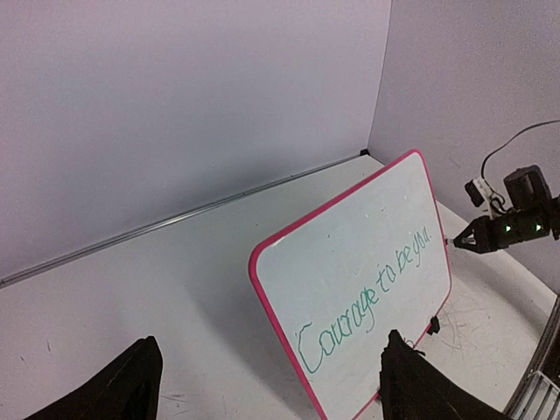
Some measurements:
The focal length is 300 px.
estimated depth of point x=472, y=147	632 mm.
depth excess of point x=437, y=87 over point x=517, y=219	274 mm.
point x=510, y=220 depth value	401 mm.
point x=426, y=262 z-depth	419 mm.
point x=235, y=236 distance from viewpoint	616 mm.
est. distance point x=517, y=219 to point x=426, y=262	189 mm.
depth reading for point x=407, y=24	654 mm.
